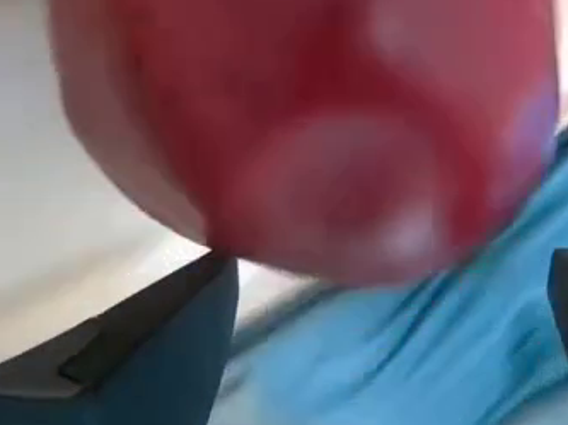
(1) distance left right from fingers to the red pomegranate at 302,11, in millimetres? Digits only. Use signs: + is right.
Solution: -16
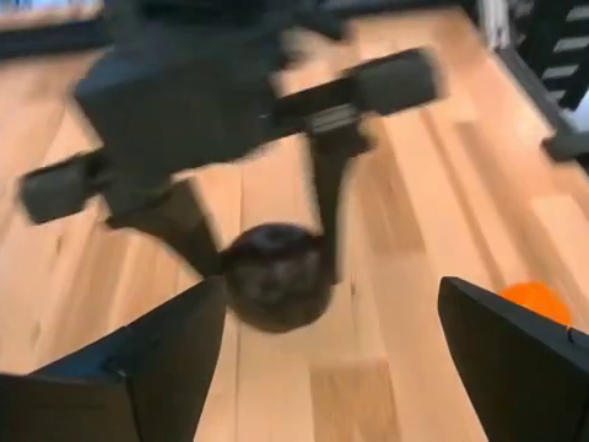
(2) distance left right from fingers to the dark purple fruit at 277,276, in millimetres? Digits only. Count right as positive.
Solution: -22
